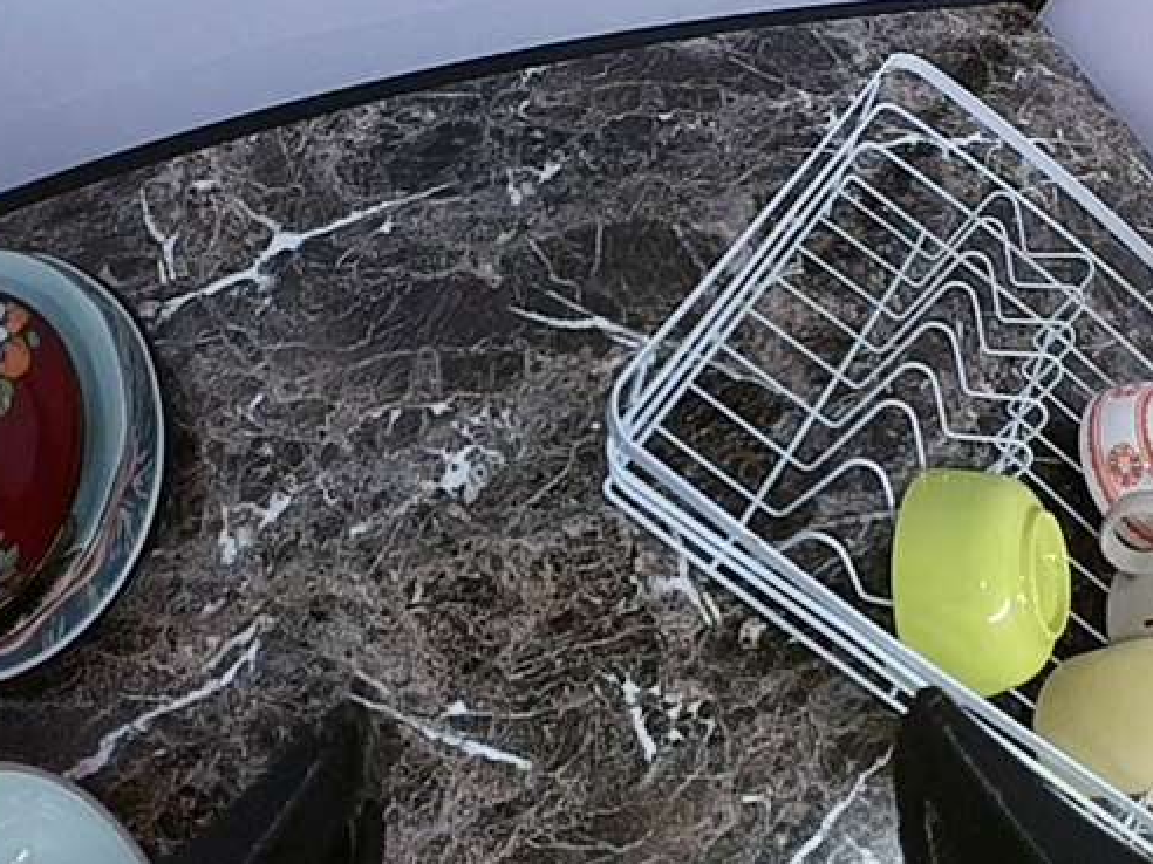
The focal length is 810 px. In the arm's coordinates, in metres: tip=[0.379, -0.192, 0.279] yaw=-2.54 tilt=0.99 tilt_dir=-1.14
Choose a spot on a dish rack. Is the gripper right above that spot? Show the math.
Dish rack: at (755, 244)
Going straight down, the gripper lands at: (492, 755)
Error right in the picture ~ 0.141 m
Error up in the picture ~ 0.287 m
Picture right, in the arm's axes = (cos(yaw), sin(yaw)) = (cos(-2.54), sin(-2.54)) = (-0.824, -0.566)
Picture up, in the arm's axes = (-sin(yaw), cos(yaw)) = (0.566, -0.824)
Move = error right * picture right + error up * picture up = 0.141 * (-0.824, -0.566) + 0.287 * (0.566, -0.824) = (0.046, -0.316) m
Target = tip + move = (0.379, -0.192) + (0.046, -0.316) = (0.425, -0.508) m
Distance to move = sqrt(0.046**2 + (-0.316)**2) = 0.319 m
Lined up (within 0.02 m)? 0.319 >= 0.02, so no
